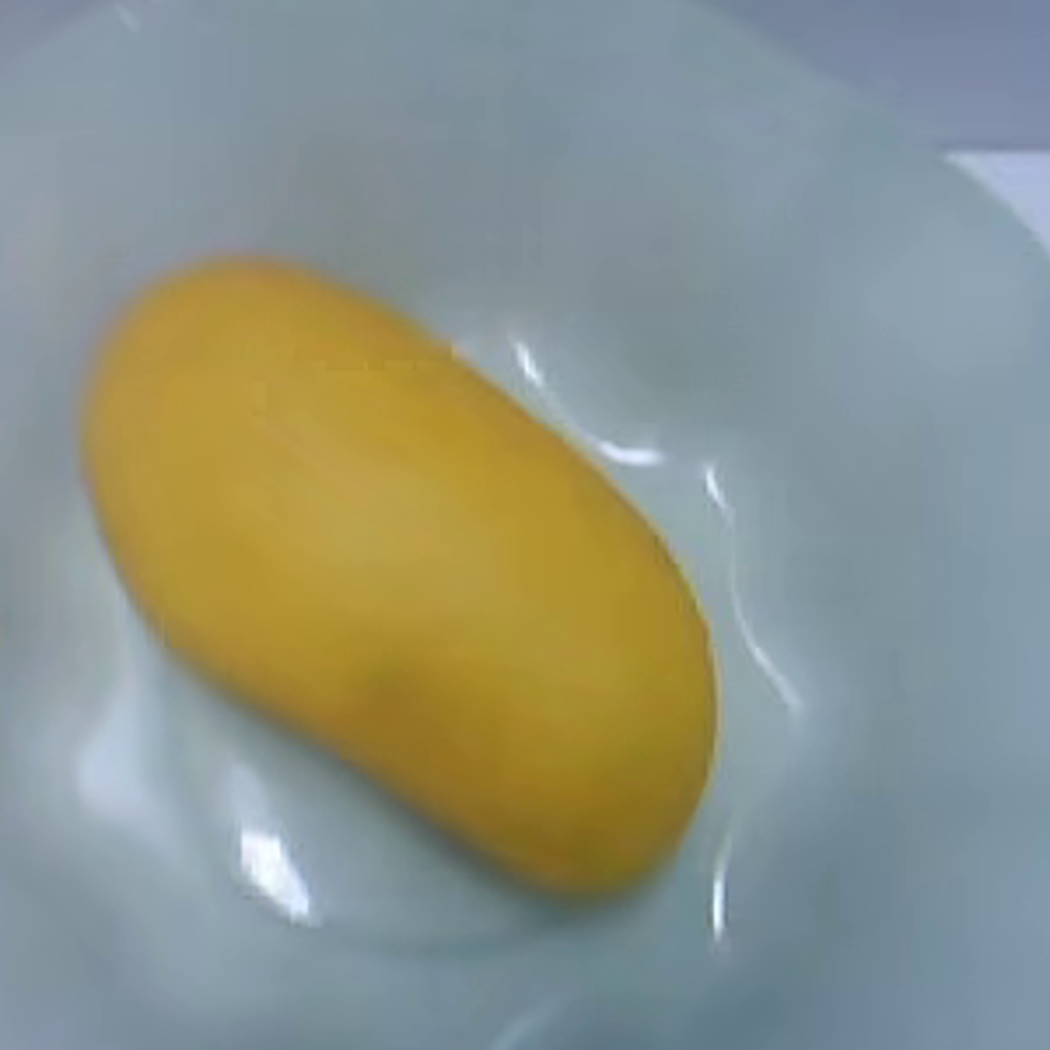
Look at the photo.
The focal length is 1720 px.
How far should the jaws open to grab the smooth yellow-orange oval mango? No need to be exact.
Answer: 6 centimetres
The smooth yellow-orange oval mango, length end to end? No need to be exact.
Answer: 11 centimetres
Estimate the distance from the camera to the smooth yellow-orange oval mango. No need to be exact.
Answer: 24 centimetres
